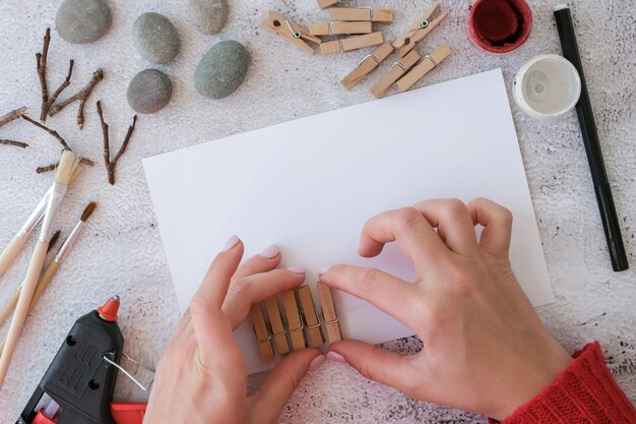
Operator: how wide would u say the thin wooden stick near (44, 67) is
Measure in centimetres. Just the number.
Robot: 0.5
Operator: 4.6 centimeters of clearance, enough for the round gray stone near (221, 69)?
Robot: Yes
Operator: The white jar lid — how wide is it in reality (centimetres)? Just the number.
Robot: 3.8
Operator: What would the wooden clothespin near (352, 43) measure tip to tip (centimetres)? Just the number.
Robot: 3.6
